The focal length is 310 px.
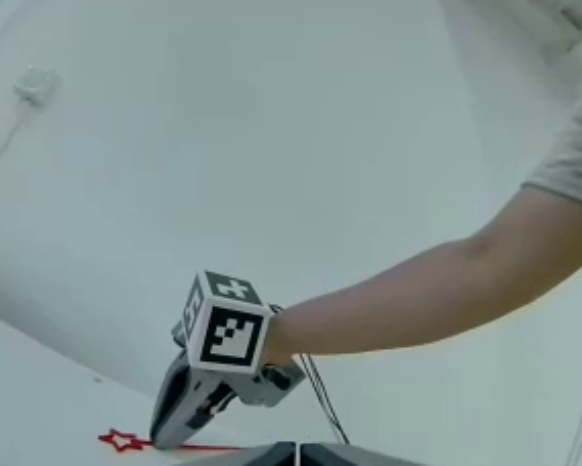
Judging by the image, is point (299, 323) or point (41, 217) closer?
point (299, 323)

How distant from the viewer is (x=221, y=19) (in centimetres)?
77.1

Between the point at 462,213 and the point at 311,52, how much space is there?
1.924 ft

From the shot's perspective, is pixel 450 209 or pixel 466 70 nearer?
pixel 450 209

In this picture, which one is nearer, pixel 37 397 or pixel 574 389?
pixel 37 397

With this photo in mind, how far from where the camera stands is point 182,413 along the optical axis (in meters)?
0.27

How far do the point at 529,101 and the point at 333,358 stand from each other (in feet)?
3.85

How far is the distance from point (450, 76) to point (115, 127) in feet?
3.11

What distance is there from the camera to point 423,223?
2.442 feet

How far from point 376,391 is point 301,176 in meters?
0.52

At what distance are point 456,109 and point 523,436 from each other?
1018mm

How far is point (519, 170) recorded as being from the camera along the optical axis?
2.868 feet

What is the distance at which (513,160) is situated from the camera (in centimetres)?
87.6

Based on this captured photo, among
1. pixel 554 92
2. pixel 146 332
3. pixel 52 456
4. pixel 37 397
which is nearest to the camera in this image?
pixel 52 456

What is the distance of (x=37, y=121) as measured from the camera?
0.62 metres

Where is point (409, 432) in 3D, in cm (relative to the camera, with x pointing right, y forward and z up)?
(28.7, 60.6, -46.7)

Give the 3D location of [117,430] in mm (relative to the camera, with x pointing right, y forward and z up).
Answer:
(-201, 275, -214)

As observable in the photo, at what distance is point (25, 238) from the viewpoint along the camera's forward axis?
1.841 feet

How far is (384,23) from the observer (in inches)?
34.73

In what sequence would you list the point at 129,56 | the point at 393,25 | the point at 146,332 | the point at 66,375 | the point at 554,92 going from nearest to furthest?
the point at 66,375 → the point at 146,332 → the point at 129,56 → the point at 393,25 → the point at 554,92

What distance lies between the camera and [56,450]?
0.19 metres

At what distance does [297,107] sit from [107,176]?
1.509 feet

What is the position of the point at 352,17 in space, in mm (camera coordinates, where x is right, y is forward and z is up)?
(176, 859, 654)
